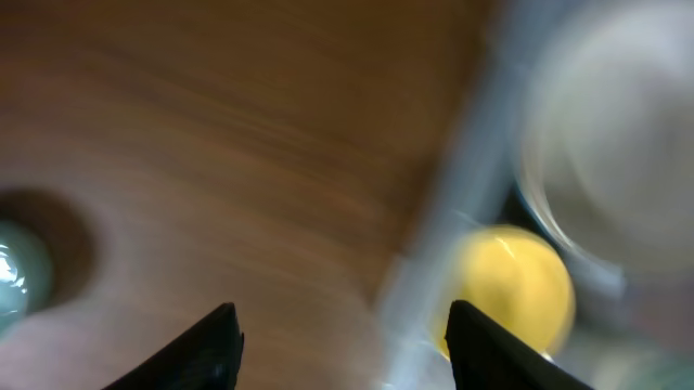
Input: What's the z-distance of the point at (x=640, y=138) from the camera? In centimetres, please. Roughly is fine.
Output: 32 cm
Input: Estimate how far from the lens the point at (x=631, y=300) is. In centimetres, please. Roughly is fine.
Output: 35 cm
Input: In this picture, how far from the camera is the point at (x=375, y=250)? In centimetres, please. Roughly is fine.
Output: 33 cm
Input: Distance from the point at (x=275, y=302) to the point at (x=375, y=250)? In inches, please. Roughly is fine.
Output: 4 in
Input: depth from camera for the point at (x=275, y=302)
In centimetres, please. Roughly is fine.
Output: 33 cm
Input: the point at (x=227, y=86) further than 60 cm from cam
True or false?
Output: False
